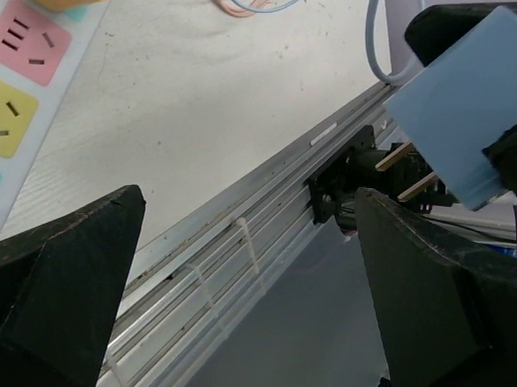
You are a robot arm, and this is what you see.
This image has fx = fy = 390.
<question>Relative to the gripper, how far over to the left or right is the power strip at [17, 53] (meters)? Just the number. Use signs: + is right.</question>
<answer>-0.119</answer>
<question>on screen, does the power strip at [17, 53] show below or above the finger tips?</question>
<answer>above</answer>
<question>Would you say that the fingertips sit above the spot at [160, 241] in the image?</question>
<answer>yes</answer>
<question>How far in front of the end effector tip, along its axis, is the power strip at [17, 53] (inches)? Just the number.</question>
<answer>3.2</answer>
